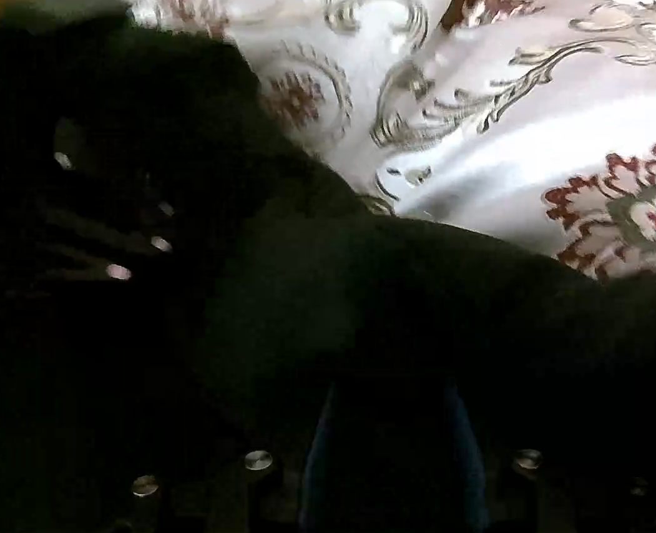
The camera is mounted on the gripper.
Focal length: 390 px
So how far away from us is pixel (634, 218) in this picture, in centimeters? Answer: 10.5
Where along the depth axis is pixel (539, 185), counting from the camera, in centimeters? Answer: 13.6
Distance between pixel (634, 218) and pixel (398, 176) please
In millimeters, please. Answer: 120
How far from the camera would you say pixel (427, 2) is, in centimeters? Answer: 18.8
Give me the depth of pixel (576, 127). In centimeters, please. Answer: 13.3
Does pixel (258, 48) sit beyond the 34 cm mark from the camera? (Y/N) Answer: N.
